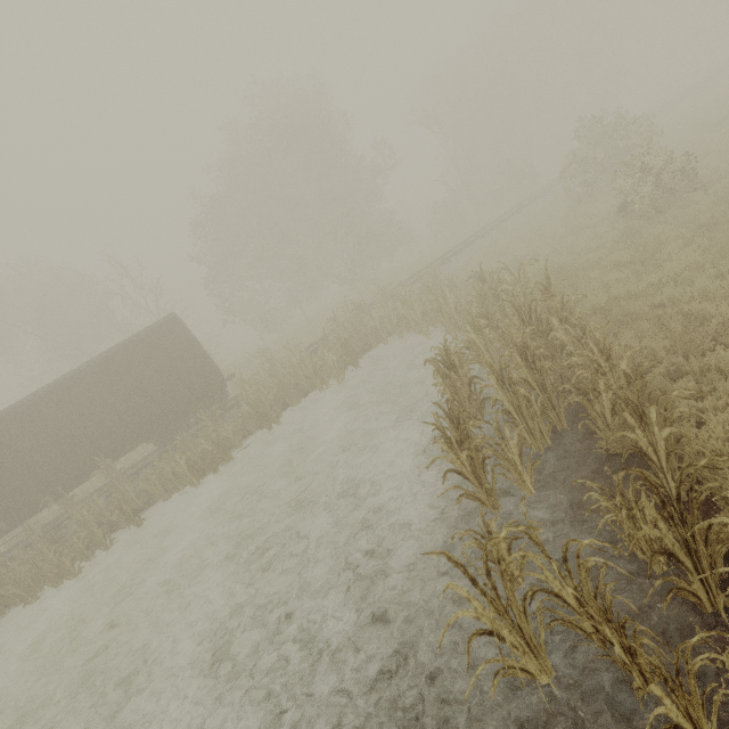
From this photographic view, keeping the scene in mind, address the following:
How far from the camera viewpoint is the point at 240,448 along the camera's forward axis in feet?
46.2

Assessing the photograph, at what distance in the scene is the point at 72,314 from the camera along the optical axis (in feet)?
109

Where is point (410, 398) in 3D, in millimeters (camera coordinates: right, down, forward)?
(1311, 955, 10359)

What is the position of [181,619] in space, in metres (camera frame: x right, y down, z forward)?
(-3.76, 5.24, 7.50)

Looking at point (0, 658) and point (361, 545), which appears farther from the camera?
point (0, 658)

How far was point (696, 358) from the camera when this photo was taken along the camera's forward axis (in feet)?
18.7

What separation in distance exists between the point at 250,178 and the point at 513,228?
19.1m

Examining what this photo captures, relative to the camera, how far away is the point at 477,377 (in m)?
6.95

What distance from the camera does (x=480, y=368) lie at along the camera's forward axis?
959cm

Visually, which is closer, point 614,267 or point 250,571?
point 250,571

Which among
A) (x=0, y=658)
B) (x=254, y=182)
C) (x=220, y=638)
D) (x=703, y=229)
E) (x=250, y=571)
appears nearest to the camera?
(x=220, y=638)

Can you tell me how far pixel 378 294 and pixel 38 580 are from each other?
52.1 feet

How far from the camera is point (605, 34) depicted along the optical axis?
3397 cm

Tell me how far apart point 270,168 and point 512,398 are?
2595 centimetres

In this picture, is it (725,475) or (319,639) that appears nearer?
(725,475)

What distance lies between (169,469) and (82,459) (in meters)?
4.62

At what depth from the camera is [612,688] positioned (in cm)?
325

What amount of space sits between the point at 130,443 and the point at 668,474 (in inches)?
667

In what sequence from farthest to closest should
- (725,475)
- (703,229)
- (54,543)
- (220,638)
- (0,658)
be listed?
(54,543), (0,658), (703,229), (220,638), (725,475)

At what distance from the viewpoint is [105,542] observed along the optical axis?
12.2 metres

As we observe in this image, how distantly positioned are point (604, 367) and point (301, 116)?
29348 millimetres
